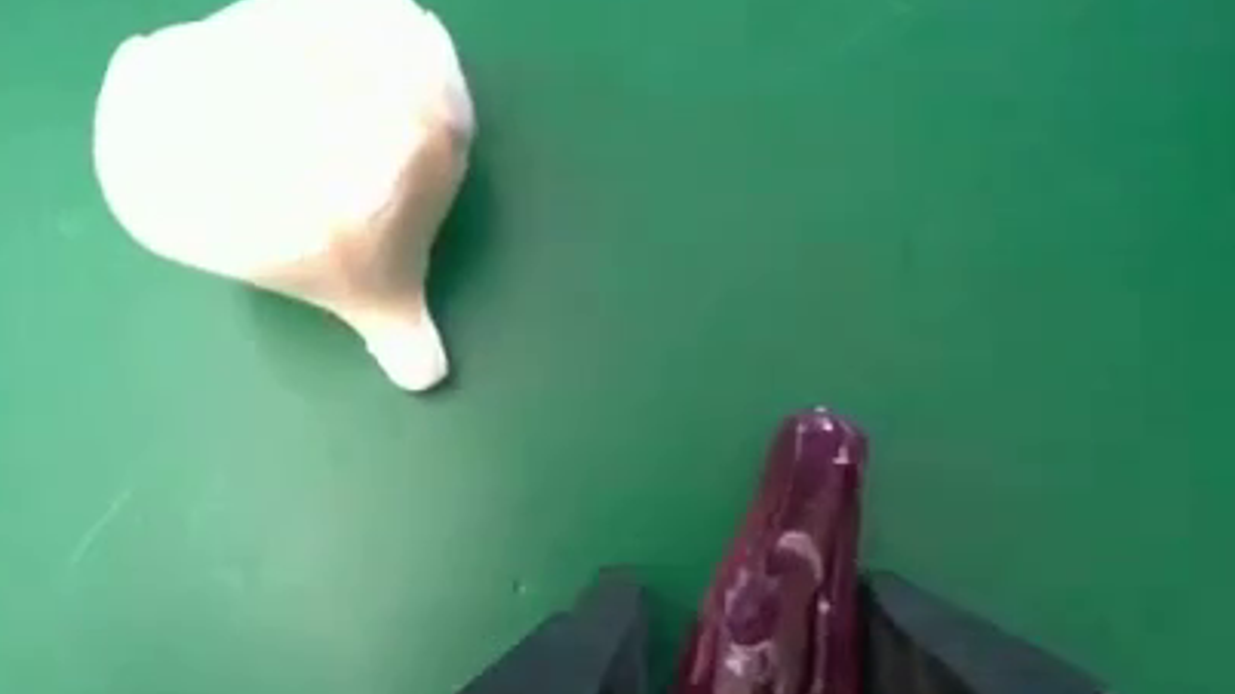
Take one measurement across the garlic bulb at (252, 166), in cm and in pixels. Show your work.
Physical span ≈ 3.0 cm
Edges: (95, 150), (456, 188)
Span in the image = √((456 - 95)² + (188 - 150)²) = 363 px
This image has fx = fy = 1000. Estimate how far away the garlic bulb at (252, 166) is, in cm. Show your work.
Depth = focal length × physical span / span in the image = 1000 × 3.0 / 363 = 8.3 cm
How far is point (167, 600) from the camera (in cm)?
10.0
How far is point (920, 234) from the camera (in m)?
0.112
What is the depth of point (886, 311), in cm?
11.0
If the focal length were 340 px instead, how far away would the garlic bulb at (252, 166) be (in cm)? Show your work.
Depth = focal length × physical span / span in the image = 340 × 3.0 / 363 = 2.8 cm
